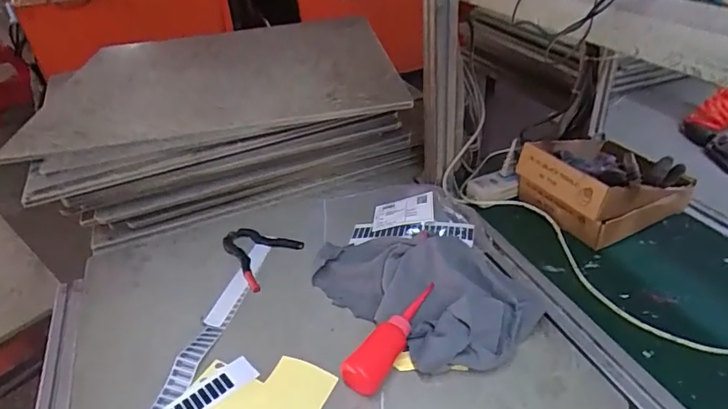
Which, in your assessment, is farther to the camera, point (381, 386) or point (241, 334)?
point (241, 334)

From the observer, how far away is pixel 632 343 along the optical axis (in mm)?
613

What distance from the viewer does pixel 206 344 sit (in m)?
0.644

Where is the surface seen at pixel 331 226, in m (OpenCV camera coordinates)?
(-0.059, 0.040, 0.887)

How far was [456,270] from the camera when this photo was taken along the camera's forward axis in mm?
662

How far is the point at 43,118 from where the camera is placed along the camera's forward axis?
902 millimetres

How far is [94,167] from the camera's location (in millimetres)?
778

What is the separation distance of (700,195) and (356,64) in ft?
2.136

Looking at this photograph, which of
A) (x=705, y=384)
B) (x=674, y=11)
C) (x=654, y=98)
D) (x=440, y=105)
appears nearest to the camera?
(x=674, y=11)

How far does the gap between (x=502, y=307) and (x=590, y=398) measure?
0.137 m

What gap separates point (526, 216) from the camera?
81.6 centimetres

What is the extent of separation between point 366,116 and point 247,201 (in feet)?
0.907

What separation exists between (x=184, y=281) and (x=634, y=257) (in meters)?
0.692

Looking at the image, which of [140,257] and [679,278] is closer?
[679,278]

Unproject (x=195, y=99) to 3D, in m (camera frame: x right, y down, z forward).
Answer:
(-0.318, -0.197, 0.913)

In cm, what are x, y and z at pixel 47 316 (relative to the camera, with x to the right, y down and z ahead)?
(-49.5, 17.6, 75.9)

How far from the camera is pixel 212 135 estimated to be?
79.0 centimetres

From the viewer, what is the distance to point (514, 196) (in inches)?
34.40

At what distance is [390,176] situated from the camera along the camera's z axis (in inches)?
38.14

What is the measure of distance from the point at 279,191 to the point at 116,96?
40.3 centimetres

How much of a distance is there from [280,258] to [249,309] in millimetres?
114

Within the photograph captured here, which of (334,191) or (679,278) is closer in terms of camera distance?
(679,278)

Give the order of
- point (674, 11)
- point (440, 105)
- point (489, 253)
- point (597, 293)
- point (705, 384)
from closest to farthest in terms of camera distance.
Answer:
1. point (674, 11)
2. point (705, 384)
3. point (597, 293)
4. point (489, 253)
5. point (440, 105)
